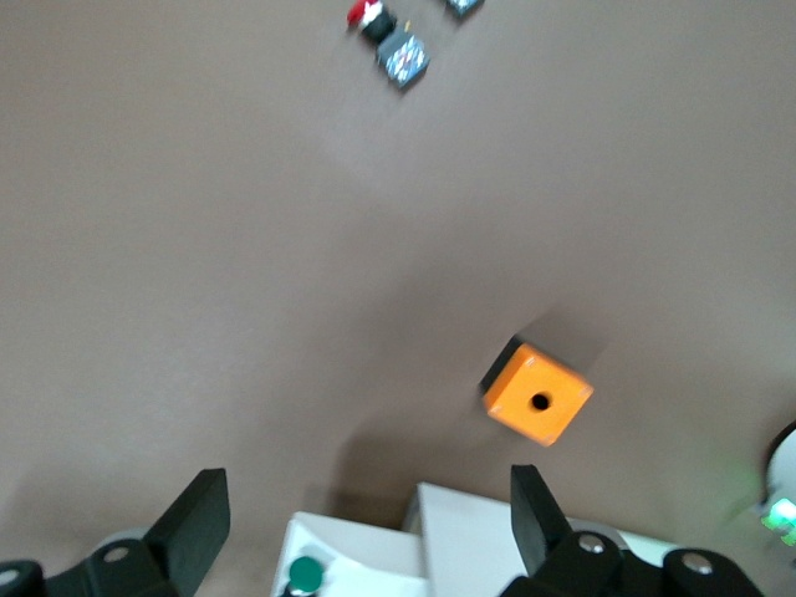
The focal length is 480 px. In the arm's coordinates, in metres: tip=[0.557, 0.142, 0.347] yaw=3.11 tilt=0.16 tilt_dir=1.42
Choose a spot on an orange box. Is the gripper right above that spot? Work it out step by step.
Orange box: at (535, 397)
Where the gripper would land: (392, 267)
Gap right in the image ≈ 0.144 m
Gap up in the image ≈ -0.127 m
Image right, in the arm's axes = (cos(yaw), sin(yaw)) = (cos(3.11), sin(3.11)) = (-1.000, 0.032)
Image up, in the arm's axes = (-sin(yaw), cos(yaw)) = (-0.032, -1.000)
Move = gap right × image right + gap up × image up = 0.144 × (-1.000, 0.032) + (-0.127) × (-0.032, -1.000) = (-0.140, 0.132) m
Goal = tip + move = (0.557, 0.142) + (-0.140, 0.132) = (0.417, 0.274) m
Distance to move = √((-0.140)² + 0.132²) = 0.192 m
Lined up (within 0.02 m)? 0.192 ≥ 0.02, so no
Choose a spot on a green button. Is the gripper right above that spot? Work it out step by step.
Green button: at (305, 575)
Where the gripper would land: (392, 267)
Gap right in the image ≈ -0.091 m
Gap up in the image ≈ -0.293 m
Image right, in the arm's axes = (cos(yaw), sin(yaw)) = (cos(3.11), sin(3.11)) = (-1.000, 0.032)
Image up, in the arm's axes = (-sin(yaw), cos(yaw)) = (-0.032, -1.000)
Move = gap right × image right + gap up × image up = -0.091 × (-1.000, 0.032) + (-0.293) × (-0.032, -1.000) = (0.100, 0.290) m
Goal = tip + move = (0.557, 0.142) + (0.100, 0.290) = (0.657, 0.432) m
Distance to move = √(0.100² + 0.290²) = 0.307 m
Lined up (within 0.02 m)? 0.307 ≥ 0.02, so no
